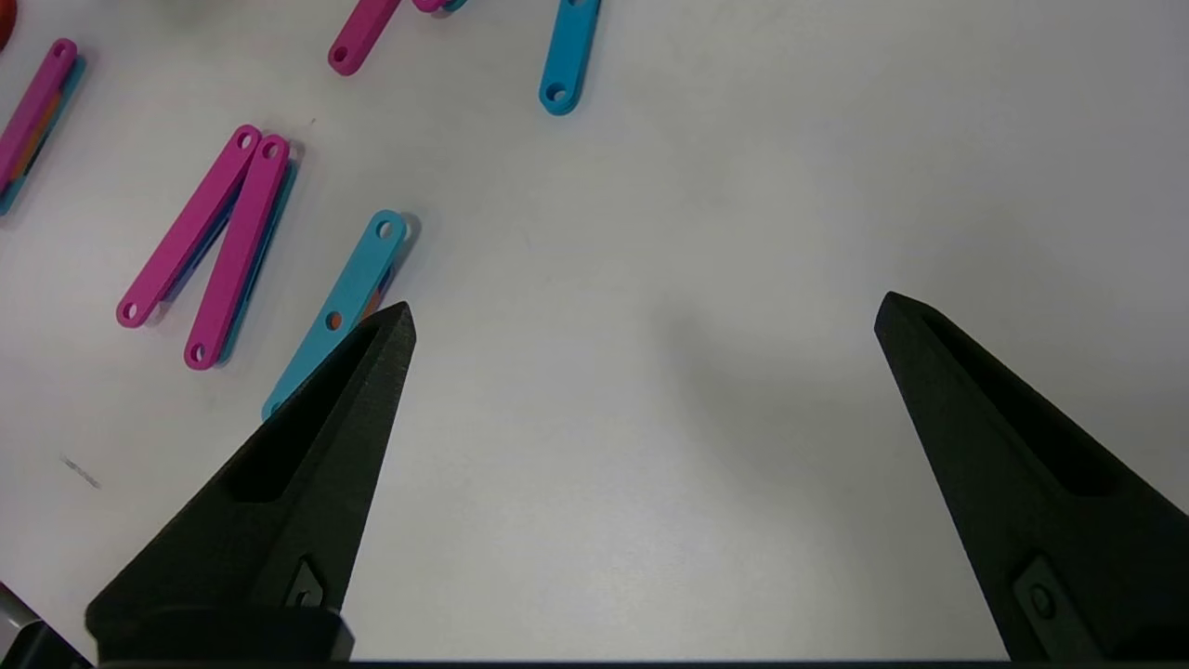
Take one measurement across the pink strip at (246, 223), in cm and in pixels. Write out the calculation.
True span ≈ 12.8 cm
Opposite edges: (196, 369), (278, 135)
Apparent span = √((278 - 196)² + (369 - 135)²) = 248 px
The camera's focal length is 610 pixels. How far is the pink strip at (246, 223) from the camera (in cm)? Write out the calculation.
Depth = focal length · true span / apparent span = 610 · 12.8 / 248 = 31.5 cm
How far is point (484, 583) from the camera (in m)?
0.254
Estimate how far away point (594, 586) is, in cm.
24.1
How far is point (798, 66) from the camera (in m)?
0.261
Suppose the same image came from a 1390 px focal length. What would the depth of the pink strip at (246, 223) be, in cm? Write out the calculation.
Depth = focal length · true span / apparent span = 1390 · 12.8 / 248 = 71.7 cm
